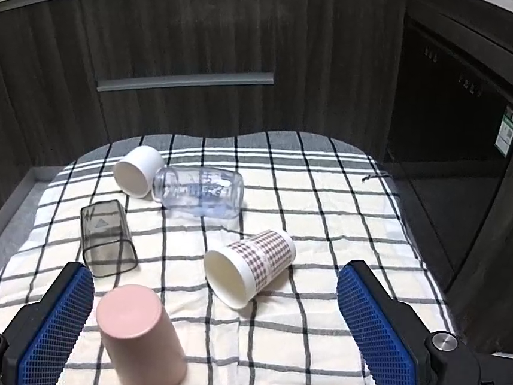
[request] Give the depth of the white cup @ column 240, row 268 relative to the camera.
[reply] 0.372 m.
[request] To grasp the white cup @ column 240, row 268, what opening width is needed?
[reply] 0.061 m.
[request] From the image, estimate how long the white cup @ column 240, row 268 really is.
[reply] 0.108 m.
